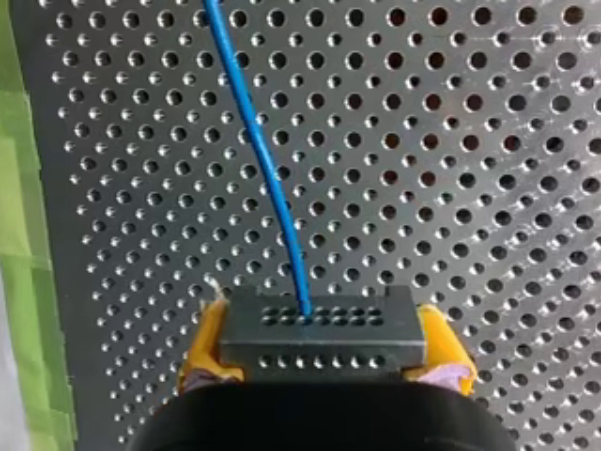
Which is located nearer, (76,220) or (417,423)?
(417,423)

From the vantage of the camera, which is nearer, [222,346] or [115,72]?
[222,346]

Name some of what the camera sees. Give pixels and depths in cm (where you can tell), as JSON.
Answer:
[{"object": "black connector", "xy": [323, 326], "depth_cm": 11.1}, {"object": "bright blue cable", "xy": [265, 170]}, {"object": "silver table", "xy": [523, 188], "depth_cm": 29.2}, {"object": "dark grey connector", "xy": [322, 354], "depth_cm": 10.8}]

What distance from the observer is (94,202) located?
0.35 meters

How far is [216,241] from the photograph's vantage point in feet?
1.13

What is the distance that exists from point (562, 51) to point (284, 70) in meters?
0.14

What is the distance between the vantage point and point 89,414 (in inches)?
16.61

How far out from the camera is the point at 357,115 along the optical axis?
0.30 meters

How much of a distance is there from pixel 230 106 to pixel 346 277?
0.388ft

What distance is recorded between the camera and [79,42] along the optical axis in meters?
0.32

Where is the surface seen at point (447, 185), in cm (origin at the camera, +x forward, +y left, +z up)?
(30.0, -7.9, 2.2)

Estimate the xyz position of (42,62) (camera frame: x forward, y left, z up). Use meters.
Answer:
(0.329, 0.146, 0.092)

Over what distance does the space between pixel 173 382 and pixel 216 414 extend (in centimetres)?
33.2

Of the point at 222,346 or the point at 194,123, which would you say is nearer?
the point at 222,346

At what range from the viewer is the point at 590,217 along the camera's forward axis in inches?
11.39

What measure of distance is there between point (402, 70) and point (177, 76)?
0.399 ft

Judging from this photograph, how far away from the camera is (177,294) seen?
36.5 centimetres

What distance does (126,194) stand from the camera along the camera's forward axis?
351 mm
